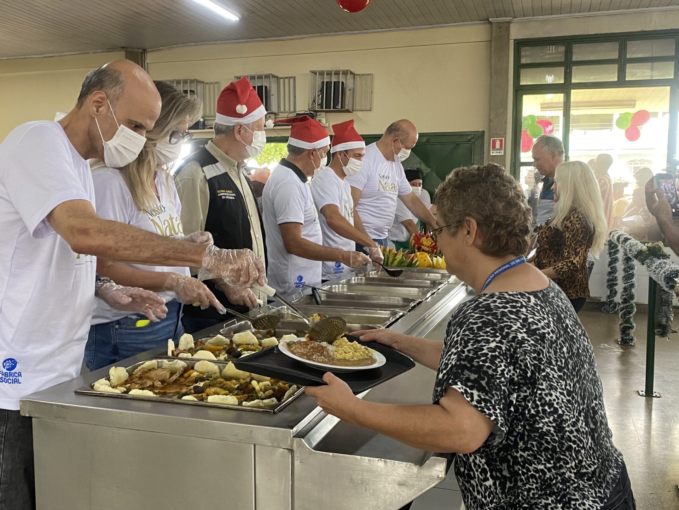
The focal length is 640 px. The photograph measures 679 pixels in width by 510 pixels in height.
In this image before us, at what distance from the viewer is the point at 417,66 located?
365 inches

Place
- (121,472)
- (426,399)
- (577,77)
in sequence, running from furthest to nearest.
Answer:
(577,77)
(426,399)
(121,472)

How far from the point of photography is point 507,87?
8794mm

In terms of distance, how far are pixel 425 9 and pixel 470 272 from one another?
25.0 ft

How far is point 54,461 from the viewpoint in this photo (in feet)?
4.57

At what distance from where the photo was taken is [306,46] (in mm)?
9676

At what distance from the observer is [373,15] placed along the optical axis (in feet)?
28.2

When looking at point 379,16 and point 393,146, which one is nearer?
point 393,146

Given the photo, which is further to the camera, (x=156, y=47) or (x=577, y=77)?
(x=156, y=47)

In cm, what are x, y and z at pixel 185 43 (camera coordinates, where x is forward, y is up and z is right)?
(1012, 338, -247)

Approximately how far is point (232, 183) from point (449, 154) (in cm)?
685

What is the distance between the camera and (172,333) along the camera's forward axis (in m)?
2.21

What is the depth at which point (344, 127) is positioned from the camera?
4598 mm

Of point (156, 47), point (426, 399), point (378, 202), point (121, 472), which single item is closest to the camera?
point (121, 472)

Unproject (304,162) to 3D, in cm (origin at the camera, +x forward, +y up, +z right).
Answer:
(353, 51, -20)

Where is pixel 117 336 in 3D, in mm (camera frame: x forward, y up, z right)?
(2016, -260, -711)

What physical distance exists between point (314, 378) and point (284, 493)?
0.77 ft

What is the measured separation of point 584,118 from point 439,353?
26.0 ft

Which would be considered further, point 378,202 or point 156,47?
point 156,47

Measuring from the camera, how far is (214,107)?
1025cm

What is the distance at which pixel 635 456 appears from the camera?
11.6ft

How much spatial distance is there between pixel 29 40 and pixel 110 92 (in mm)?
9809

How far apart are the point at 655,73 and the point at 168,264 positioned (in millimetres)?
8576
